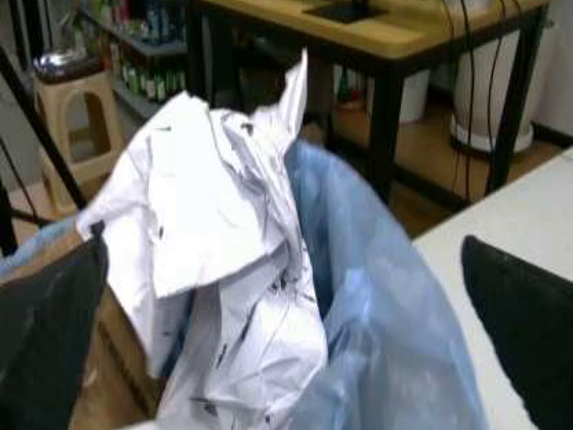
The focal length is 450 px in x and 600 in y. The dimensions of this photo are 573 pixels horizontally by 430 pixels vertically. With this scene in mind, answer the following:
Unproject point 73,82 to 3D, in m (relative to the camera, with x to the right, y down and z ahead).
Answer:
(-0.961, -0.452, 1.931)

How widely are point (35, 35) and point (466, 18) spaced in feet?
10.798

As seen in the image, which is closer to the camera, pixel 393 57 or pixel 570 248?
pixel 570 248

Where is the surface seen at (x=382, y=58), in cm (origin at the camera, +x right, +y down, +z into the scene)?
(22.0, -27.4, 108.6)

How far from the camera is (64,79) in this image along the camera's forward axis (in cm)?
190.4

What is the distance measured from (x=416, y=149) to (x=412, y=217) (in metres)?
0.609

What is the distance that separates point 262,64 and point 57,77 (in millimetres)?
1004

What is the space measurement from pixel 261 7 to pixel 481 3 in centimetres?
61.9

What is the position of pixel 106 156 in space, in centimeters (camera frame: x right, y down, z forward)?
(-88.6, -21.8, 211.6)

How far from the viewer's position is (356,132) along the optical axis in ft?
8.226

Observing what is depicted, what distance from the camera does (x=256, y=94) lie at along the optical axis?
2.471m

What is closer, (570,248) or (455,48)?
(570,248)

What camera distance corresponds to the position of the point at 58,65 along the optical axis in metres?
1.909

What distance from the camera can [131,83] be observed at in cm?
289.1

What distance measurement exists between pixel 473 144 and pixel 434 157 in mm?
195

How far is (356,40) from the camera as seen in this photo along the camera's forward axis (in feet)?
3.733

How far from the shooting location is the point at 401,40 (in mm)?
1090

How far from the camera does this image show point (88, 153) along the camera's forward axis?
2237mm

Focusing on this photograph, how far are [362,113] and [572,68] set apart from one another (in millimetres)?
1029

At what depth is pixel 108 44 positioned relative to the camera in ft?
10.437
